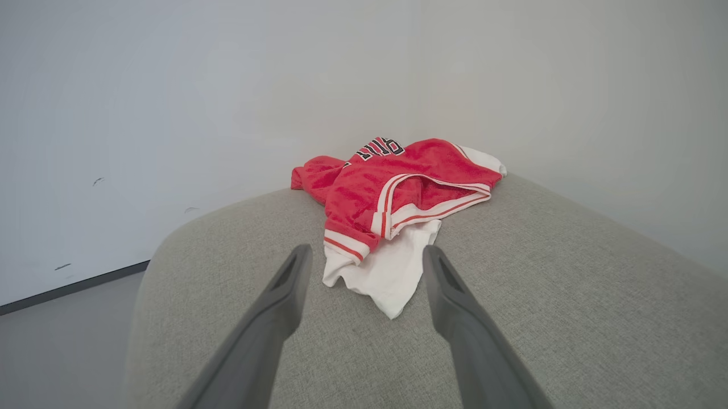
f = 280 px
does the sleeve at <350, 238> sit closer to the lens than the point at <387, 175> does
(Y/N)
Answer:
Y
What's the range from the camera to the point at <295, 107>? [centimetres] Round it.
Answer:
80cm
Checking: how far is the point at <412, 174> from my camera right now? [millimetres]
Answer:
354mm
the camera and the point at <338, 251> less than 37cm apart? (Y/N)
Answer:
Y
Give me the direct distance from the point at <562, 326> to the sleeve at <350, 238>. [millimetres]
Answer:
179mm
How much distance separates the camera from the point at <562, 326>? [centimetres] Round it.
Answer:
20cm
